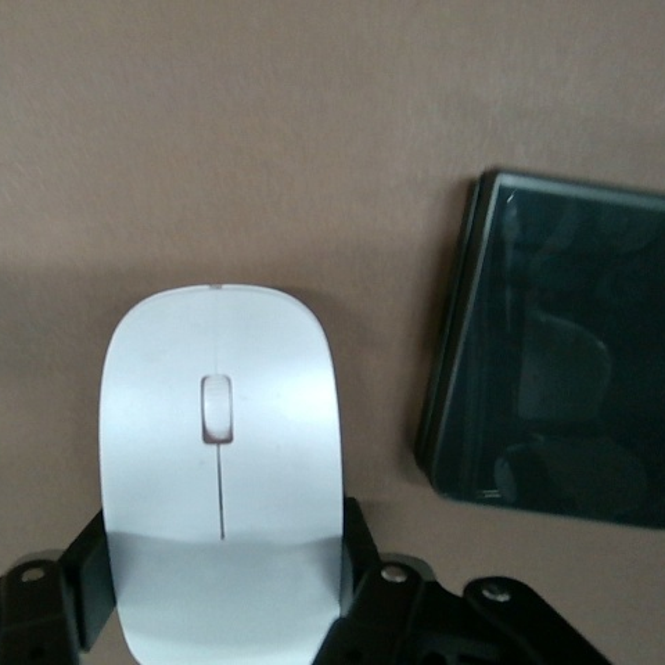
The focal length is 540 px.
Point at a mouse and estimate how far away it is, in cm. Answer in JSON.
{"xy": [220, 416], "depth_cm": 13.1}
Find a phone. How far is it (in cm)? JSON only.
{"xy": [574, 360], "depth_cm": 13.7}
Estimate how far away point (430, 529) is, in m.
0.16
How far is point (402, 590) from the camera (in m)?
0.11
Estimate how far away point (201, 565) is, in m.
0.13
